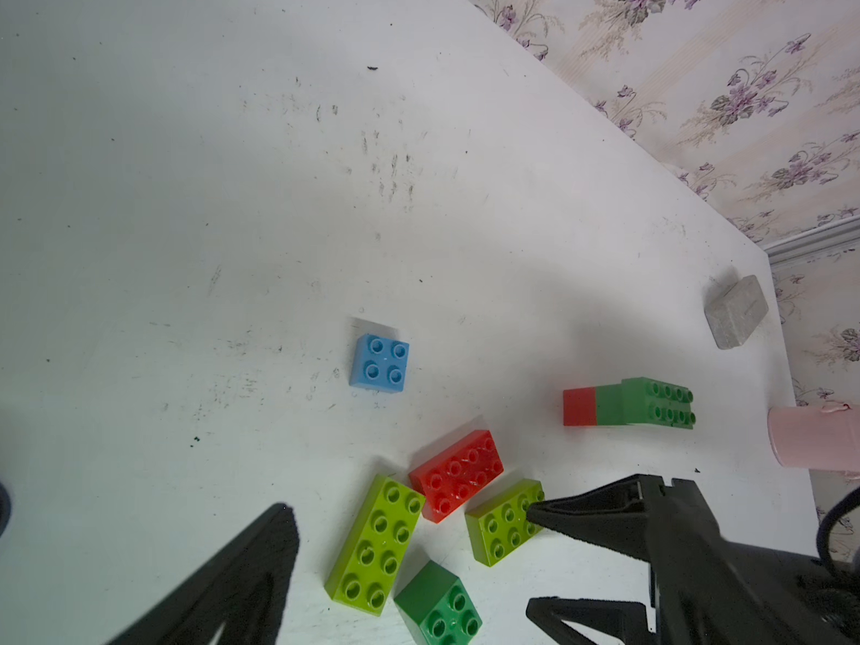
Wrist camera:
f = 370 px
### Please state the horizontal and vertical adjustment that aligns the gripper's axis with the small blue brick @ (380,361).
The alignment correction needed for the small blue brick @ (380,361) in the tool frame is 0.065 meters left and 0.050 meters down.

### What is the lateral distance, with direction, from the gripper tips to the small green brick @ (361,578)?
0.067 meters left to line up with the small green brick @ (361,578).

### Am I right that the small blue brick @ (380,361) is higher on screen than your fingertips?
Yes.

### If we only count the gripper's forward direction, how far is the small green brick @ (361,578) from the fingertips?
Still 0.062 meters.

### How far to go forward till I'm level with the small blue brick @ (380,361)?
Roughly 0.142 meters.

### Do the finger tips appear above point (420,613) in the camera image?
Yes.

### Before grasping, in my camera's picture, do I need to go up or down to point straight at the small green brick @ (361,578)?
Down, toward the small green brick @ (361,578).

